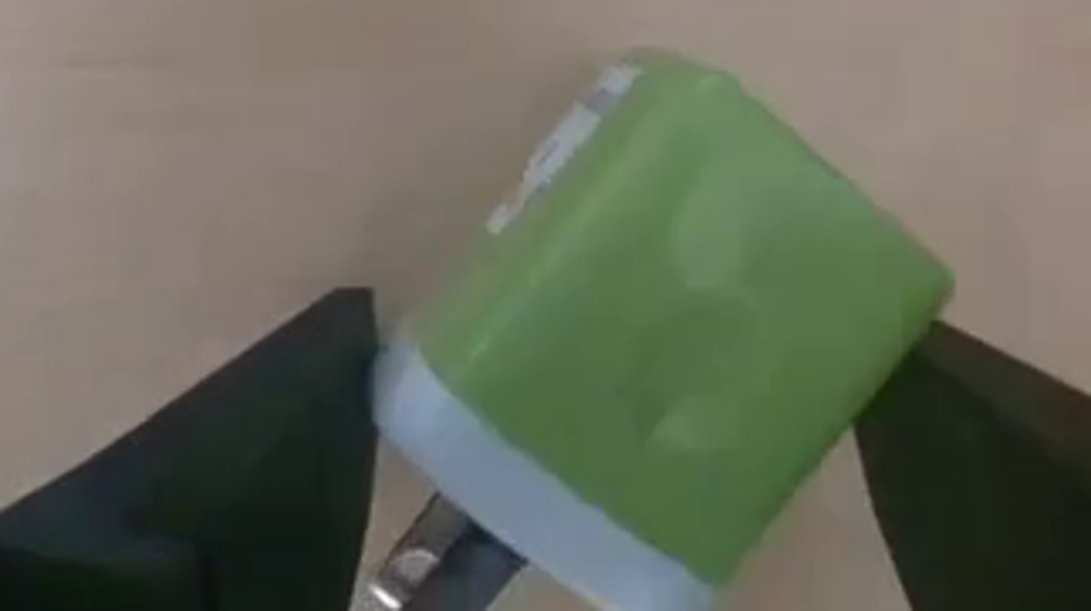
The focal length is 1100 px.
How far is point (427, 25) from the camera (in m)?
0.11
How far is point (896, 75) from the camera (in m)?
0.12
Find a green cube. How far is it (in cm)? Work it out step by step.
Location: (660, 308)
Opposite edges: (447, 283), (755, 542)
Size in pixels = √((755 − 447)² + (542 − 283)²) = 402 px
Physical size ≈ 3.3 cm
Depth = focal length × physical size ÷ size in pixels = 1100 × 3.3 ÷ 402 = 9.0 cm
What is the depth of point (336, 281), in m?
0.11
